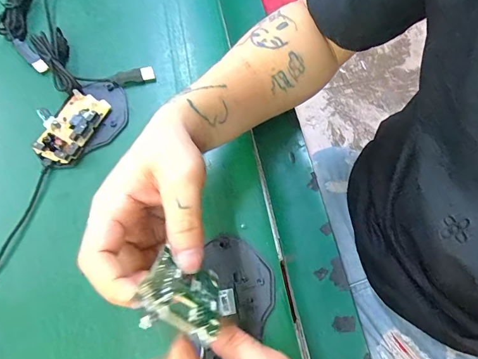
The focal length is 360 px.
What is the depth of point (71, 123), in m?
0.363
